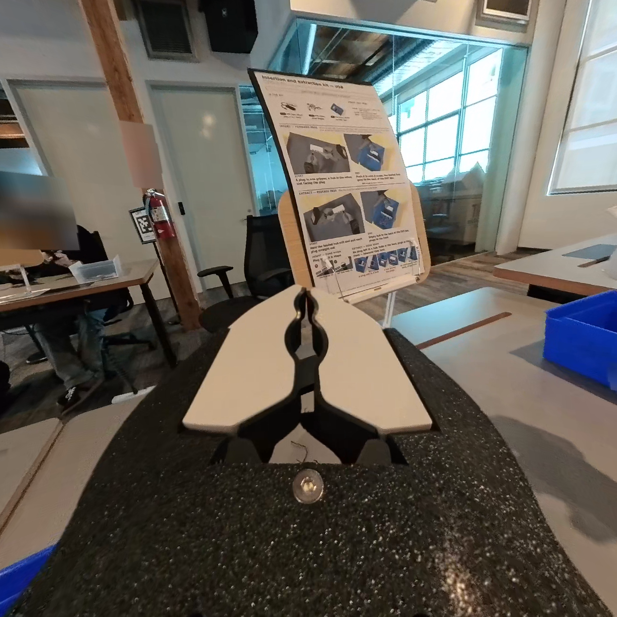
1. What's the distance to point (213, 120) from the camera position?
10.5 feet.
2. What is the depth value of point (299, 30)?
8.6 feet.
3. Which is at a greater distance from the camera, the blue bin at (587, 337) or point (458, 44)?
Point (458, 44).
